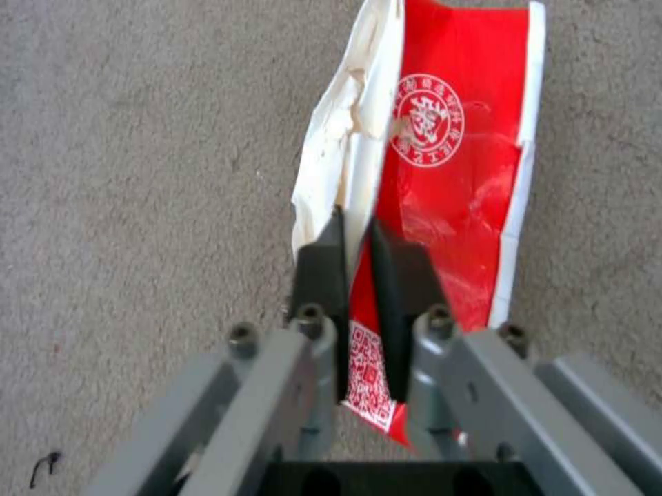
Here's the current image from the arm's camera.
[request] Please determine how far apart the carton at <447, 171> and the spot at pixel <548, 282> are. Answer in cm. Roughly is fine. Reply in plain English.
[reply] The carton at <447, 171> and the spot at pixel <548, 282> are 6 cm apart.
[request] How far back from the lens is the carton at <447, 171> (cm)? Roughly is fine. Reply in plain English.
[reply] The carton at <447, 171> has a depth from the camera of 13 cm.
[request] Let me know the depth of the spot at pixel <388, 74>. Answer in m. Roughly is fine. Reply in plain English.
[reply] The camera is separated from the spot at pixel <388, 74> by 0.12 m.
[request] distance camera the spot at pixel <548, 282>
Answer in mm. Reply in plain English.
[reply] The spot at pixel <548, 282> sits 141 mm from the camera.
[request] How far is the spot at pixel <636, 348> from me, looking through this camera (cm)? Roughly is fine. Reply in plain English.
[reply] Measured from the camera, the spot at pixel <636, 348> is 13 cm away.
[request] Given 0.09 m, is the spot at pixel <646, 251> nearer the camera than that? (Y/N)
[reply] N
